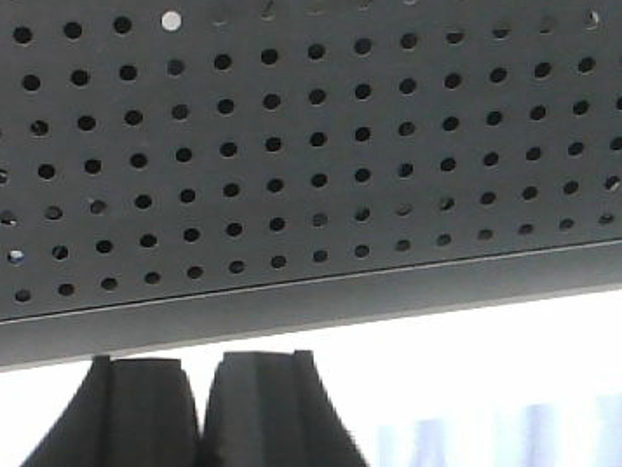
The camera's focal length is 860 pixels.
Figure out whether pixel (157, 424) or pixel (316, 349) is nearer the camera. Answer: pixel (157, 424)
Give the 3D distance separating pixel (201, 399) and pixel (565, 248). Measure in inches. Answer: 5.9
Measured from the camera, is pixel (565, 248) farther than pixel (351, 58)? Reply YES or NO. Answer: YES
i need the depth for pixel (274, 65)
Measure in inches. Answer: 11.2
